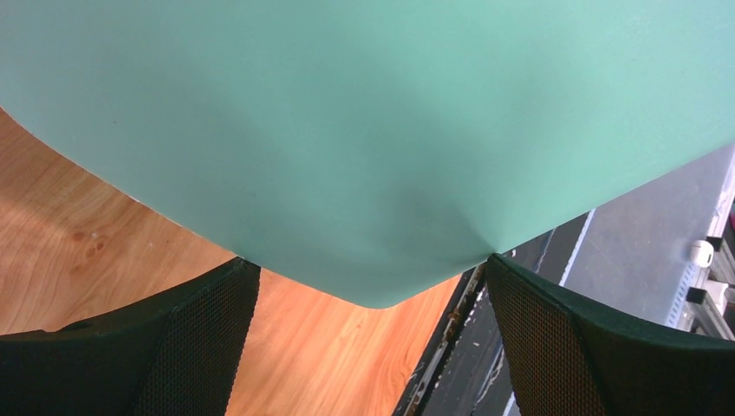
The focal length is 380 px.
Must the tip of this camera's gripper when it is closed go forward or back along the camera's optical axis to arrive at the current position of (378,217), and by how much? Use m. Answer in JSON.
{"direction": "back", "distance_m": 0.029}

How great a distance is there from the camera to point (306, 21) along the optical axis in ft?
0.275

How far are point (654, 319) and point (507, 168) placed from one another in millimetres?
702

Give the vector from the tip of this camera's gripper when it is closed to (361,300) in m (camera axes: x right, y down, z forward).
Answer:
(-0.004, 0.018, 0.004)

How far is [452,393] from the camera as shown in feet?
1.233

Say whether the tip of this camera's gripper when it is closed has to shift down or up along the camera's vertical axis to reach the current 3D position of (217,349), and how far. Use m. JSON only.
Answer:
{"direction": "down", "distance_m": 0.022}

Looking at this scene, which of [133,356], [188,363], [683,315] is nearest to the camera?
[133,356]

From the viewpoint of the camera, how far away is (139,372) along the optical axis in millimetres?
74

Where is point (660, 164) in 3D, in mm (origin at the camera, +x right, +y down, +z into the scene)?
(85, -14, 110)

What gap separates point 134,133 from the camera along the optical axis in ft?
0.324

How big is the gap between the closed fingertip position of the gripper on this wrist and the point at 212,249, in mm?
140

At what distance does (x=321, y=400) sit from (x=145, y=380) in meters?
0.250

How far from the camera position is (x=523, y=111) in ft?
0.323

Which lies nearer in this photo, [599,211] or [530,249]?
[530,249]

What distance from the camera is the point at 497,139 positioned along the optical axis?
0.103m

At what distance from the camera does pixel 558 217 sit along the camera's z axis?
0.124 metres

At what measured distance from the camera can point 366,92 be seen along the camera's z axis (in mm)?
94

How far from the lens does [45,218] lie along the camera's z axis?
0.642 feet

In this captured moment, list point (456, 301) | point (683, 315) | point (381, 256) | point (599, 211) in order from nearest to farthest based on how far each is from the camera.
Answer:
point (381, 256), point (456, 301), point (599, 211), point (683, 315)

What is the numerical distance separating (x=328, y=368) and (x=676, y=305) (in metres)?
0.697

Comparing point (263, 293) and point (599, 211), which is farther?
point (599, 211)

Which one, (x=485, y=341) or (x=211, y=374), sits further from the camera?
(x=485, y=341)

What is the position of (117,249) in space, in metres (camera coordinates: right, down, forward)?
(-0.148, 0.022, 0.214)

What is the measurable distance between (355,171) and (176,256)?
174 millimetres

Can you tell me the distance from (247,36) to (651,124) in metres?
0.108

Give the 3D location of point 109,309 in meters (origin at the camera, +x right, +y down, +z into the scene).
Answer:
(-0.154, 0.057, 0.215)

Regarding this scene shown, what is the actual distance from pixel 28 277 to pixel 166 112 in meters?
0.173
